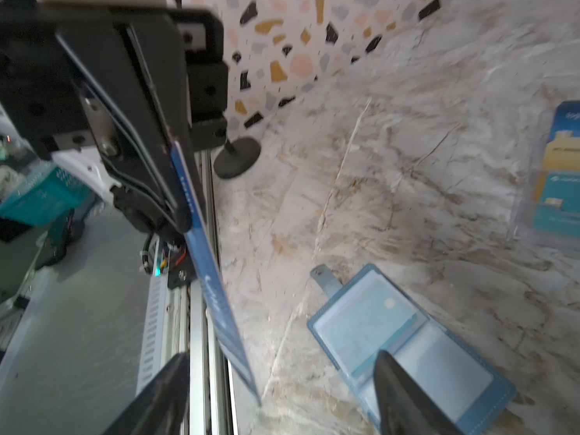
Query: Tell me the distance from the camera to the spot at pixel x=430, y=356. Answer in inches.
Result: 9.5 inches.
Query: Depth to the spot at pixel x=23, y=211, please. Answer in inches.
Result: 28.2 inches.
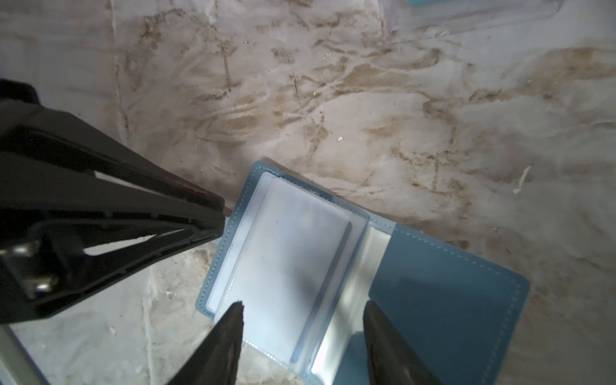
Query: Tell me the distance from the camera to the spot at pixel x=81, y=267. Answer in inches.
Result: 3.7 inches.
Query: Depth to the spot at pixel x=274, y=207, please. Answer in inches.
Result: 5.5 inches.
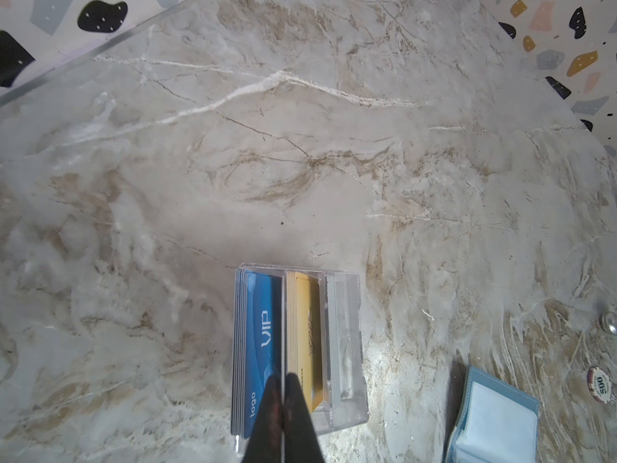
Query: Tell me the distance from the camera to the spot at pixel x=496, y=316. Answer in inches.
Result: 12.9 inches.
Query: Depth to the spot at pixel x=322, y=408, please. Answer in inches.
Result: 7.1 inches.
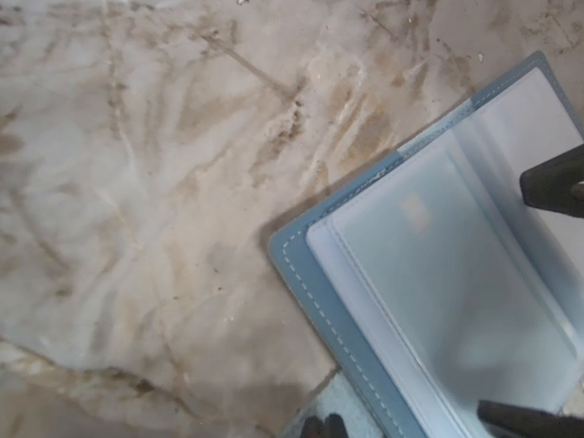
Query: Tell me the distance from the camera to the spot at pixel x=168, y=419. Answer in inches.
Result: 3.5 inches.
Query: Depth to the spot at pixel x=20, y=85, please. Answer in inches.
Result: 4.0 inches.
